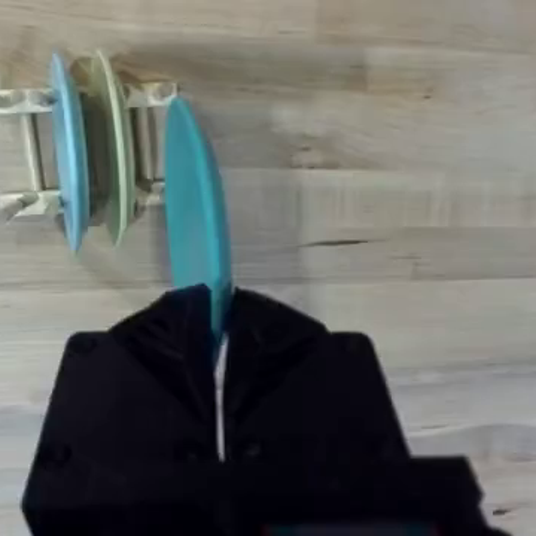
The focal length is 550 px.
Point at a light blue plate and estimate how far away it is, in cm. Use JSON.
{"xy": [66, 109], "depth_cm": 27.2}
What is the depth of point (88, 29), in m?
0.367
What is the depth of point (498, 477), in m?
0.520
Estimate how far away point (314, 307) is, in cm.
44.4
